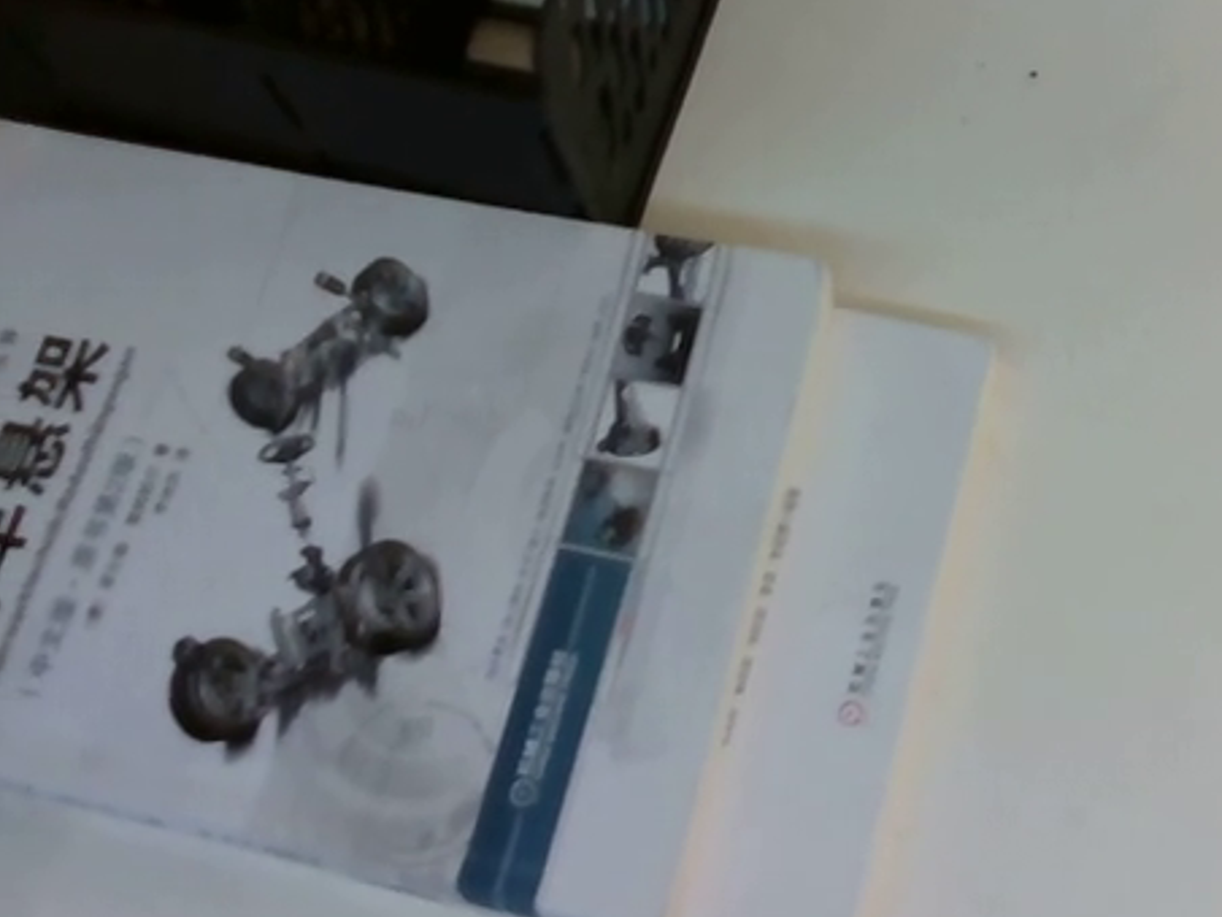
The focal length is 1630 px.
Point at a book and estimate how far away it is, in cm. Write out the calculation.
Position in the image: (363, 504)
Edge pixels: (289, 856), (401, 194)
Size in the image = √((401 - 289)² + (856 - 194)²) = 671 px
Real size ≈ 18.7 cm
Depth = focal length × real size / size in the image = 1630 × 18.7 / 671 = 45.4 cm
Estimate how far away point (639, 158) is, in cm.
48.8
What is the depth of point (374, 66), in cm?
42.0
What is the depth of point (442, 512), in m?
0.445
